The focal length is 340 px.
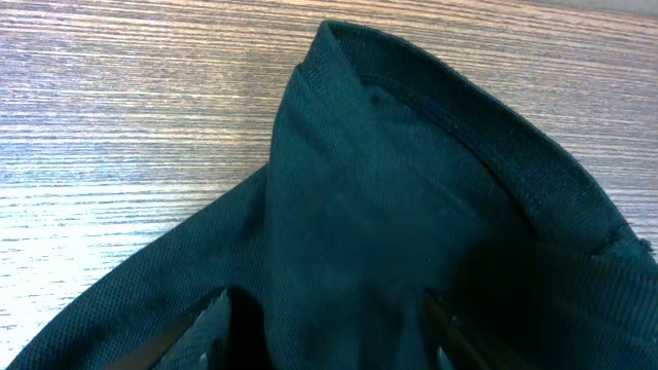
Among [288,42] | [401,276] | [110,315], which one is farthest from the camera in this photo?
[288,42]

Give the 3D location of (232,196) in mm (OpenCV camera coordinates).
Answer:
(-31, 4, 108)

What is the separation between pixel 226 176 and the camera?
0.12 m

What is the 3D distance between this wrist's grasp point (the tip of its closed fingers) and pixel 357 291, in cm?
1.8

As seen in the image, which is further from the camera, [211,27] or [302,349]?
[211,27]

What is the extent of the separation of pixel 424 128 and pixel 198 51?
0.09 metres

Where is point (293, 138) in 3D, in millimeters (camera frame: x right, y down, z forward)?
(-12, -16, 114)

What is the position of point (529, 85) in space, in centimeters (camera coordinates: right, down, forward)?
(9.4, -4.7, 15.5)

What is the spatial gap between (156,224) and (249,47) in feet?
0.25

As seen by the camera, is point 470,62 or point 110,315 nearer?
point 110,315

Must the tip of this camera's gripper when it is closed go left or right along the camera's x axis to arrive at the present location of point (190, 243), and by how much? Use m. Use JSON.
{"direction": "left", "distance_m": 0.042}

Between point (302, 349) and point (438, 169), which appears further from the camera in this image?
point (438, 169)

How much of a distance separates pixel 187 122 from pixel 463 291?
11.6 centimetres

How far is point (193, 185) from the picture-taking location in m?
0.11

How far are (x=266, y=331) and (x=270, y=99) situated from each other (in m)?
0.08

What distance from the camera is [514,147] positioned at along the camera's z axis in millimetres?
124

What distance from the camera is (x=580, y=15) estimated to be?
0.18 metres

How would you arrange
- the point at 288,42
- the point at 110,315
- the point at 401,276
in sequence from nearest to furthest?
the point at 110,315 < the point at 401,276 < the point at 288,42

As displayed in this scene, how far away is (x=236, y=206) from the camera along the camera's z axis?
10.8cm

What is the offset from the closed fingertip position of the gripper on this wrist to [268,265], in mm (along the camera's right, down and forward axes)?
(-18, -9, 9)

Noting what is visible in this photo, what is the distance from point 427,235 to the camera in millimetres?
120

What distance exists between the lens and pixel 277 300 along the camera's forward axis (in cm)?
10.2

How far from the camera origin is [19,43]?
11.6cm

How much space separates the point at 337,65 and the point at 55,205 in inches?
4.06

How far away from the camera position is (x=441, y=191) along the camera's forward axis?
0.12 meters

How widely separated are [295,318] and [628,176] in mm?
161

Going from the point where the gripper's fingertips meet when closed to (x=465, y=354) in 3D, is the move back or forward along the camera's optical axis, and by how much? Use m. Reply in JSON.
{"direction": "back", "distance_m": 0.029}
